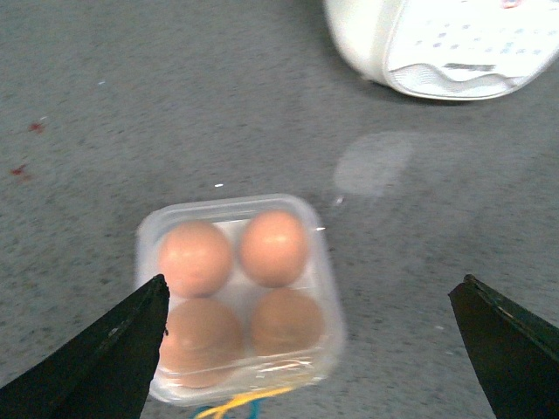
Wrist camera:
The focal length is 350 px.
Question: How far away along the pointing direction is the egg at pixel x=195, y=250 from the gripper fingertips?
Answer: 2.6 inches.

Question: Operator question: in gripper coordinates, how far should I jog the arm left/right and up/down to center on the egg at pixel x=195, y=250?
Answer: Left by 2.0 inches and down by 1.3 inches.

